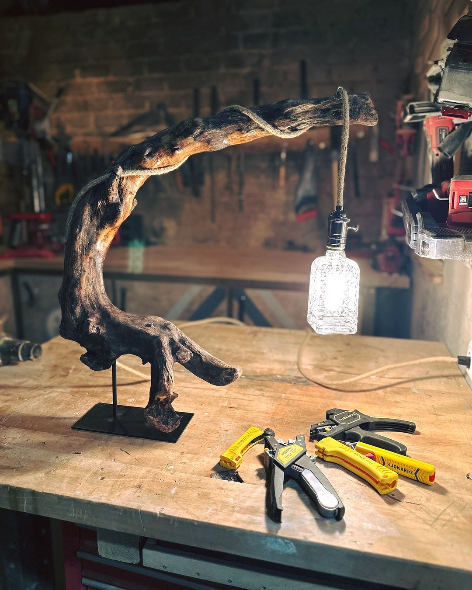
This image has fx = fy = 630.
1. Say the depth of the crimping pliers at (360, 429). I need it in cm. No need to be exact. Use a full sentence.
From the viewpoint of this photo, the crimping pliers at (360, 429) are 97 centimetres away.
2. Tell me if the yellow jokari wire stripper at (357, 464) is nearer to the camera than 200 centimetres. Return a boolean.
true
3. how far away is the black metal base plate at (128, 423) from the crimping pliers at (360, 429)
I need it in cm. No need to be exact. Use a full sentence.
The actual distance between the crimping pliers at (360, 429) and the black metal base plate at (128, 423) is close to 37 centimetres.
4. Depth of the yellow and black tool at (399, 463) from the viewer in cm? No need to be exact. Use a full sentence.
In camera coordinates, the yellow and black tool at (399, 463) has a depth of 89 centimetres.
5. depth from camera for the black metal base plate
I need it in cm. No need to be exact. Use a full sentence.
The distance from the camera to the black metal base plate is 101 centimetres.
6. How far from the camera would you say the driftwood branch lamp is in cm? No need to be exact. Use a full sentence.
Seen from the camera, the driftwood branch lamp lies at a depth of 100 centimetres.
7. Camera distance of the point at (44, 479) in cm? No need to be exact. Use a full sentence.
In camera coordinates, the point at (44, 479) has a depth of 86 centimetres.
